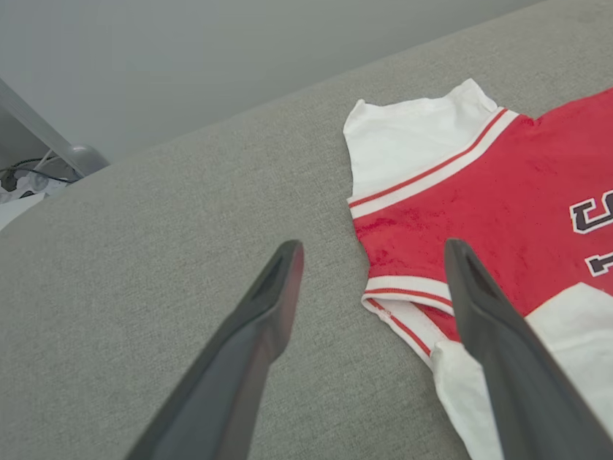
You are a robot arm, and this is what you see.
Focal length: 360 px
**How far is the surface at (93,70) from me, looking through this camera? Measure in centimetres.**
approx. 54.4 centimetres

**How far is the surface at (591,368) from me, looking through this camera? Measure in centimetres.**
approx. 17.6 centimetres

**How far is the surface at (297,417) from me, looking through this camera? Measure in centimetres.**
approx. 22.1 centimetres

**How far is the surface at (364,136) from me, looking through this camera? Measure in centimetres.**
approx. 31.0 centimetres

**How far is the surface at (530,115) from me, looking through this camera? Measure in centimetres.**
approx. 28.8 centimetres

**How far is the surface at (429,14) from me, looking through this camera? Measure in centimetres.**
approx. 58.1 centimetres

